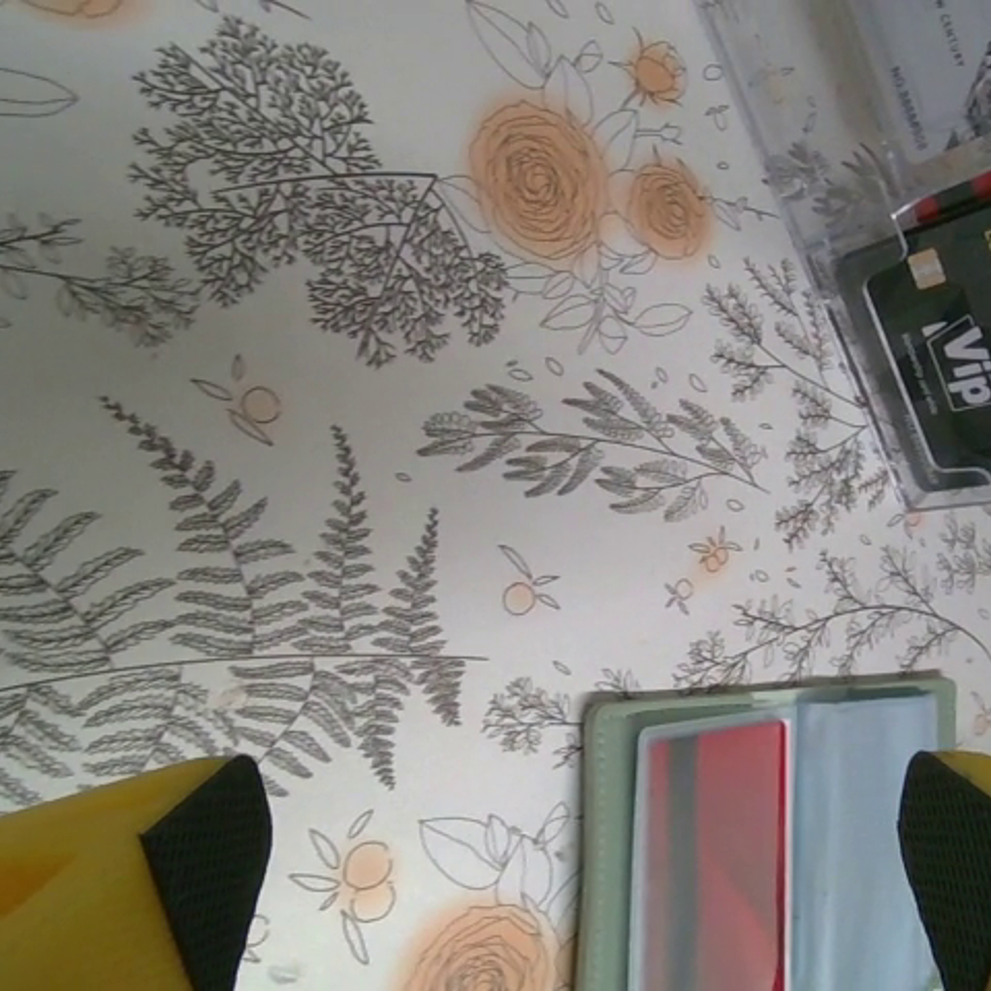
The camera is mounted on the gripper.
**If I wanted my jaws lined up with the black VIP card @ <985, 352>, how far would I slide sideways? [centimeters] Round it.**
right 12 centimeters

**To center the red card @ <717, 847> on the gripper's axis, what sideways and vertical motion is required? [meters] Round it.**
right 0.04 meters, then down 0.11 meters

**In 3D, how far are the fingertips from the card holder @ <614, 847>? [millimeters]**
approx. 119 millimeters

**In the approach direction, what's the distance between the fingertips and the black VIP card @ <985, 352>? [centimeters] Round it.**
approx. 17 centimeters

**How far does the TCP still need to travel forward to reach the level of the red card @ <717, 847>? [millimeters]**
approx. 83 millimeters

